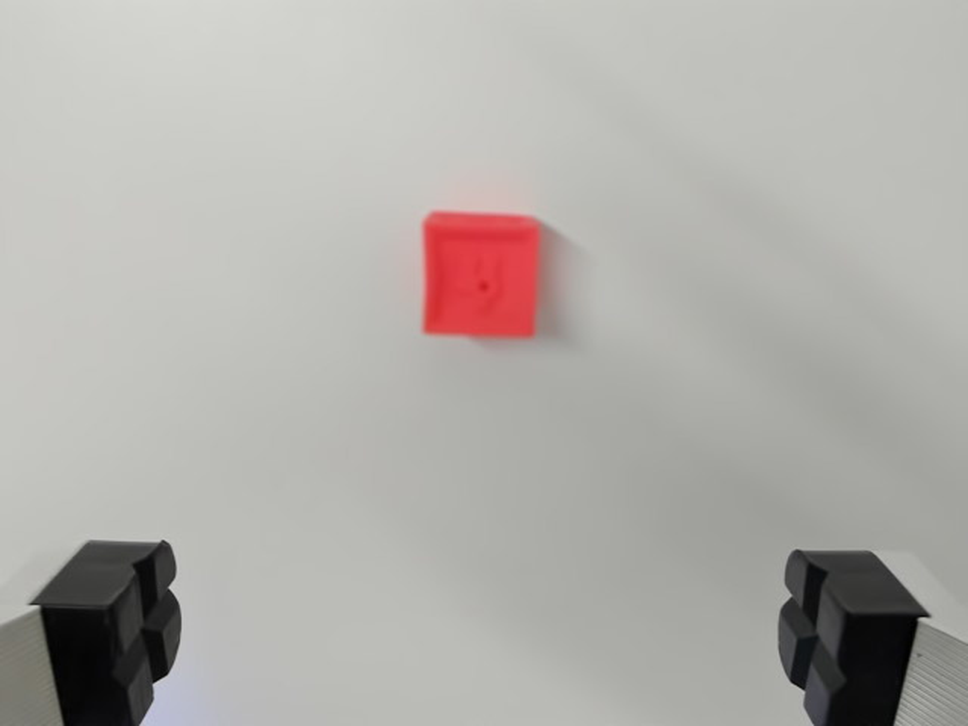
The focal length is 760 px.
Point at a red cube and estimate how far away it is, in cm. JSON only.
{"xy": [481, 256], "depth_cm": 35.7}
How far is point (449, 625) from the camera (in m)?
0.462
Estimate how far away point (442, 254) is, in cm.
35.5
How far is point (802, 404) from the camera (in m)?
0.425
